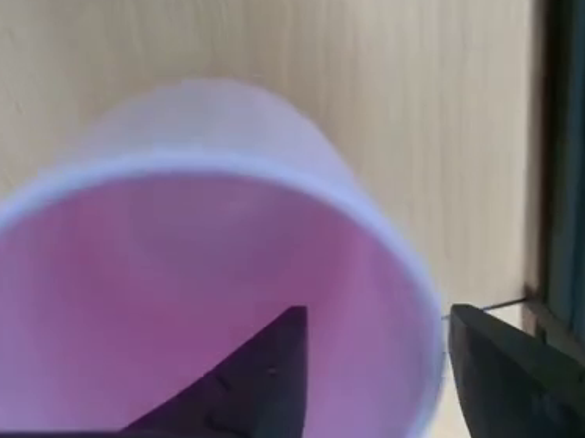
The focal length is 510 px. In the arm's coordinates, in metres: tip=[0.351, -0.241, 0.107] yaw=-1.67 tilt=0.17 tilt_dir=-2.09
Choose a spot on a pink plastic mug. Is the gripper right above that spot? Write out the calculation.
Pink plastic mug: pixel (205, 224)
Going straight down, the gripper lands at: (331, 210)
Offset right in the picture ≈ -0.041 m
Offset up in the picture ≈ -0.005 m
Picture right, in the arm's axes = (cos(yaw), sin(yaw)) = (cos(-1.67), sin(-1.67)) = (-0.099, -0.995)
Picture up, in the arm's axes = (-sin(yaw), cos(yaw)) = (0.995, -0.099)
Move = offset right × picture right + offset up × picture up = -0.041 × (-0.099, -0.995) + (-0.005) × (0.995, -0.099) = (-0.001, 0.041) m
Goal = tip + move = (0.351, -0.241) + (-0.001, 0.041) = (0.350, -0.200) m
Distance to move = √((-0.001)² + 0.041²) = 0.041 m
Lined up (within 0.02 m)? 0.041 ≥ 0.02, so no
